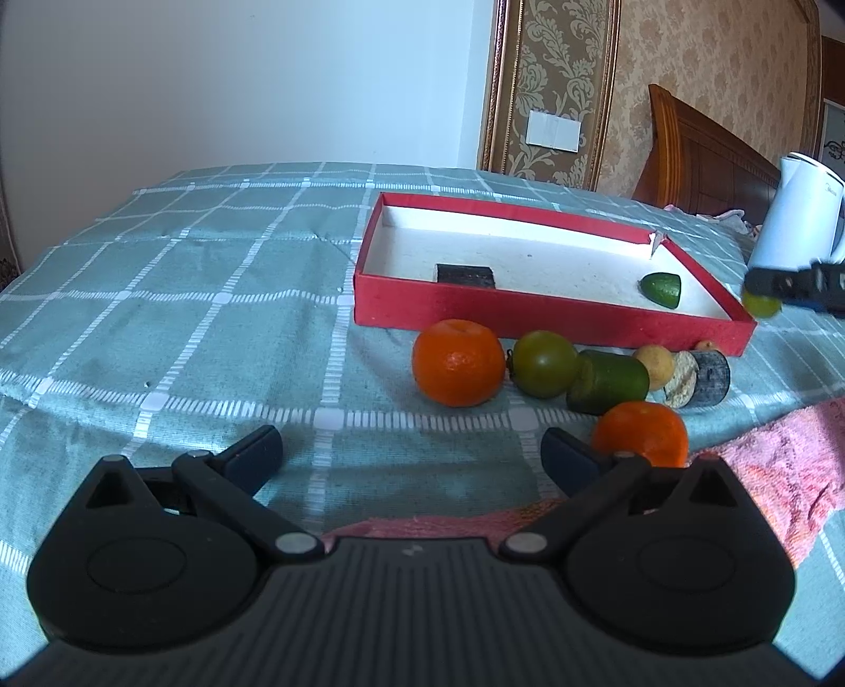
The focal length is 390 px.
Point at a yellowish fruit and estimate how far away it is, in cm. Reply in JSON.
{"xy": [654, 365], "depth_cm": 19.2}
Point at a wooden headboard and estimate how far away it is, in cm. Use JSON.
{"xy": [701, 152], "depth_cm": 102.2}
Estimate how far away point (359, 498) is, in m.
0.138
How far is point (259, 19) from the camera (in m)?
0.606
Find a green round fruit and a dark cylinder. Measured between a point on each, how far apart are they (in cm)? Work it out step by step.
Green round fruit: pixel (545, 363), depth ≈ 18.1 cm
Dark cylinder: pixel (465, 277), depth ≈ 22.6 cm
Difference in the image plane ≈ 5.8 cm
Depth difference = 22.6 - 18.1 = 4.5 cm
Total distance = √(difference in the image plane² + depth difference²) = √(5.8² + 4.5²) = 7.3 cm
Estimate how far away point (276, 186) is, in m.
0.502
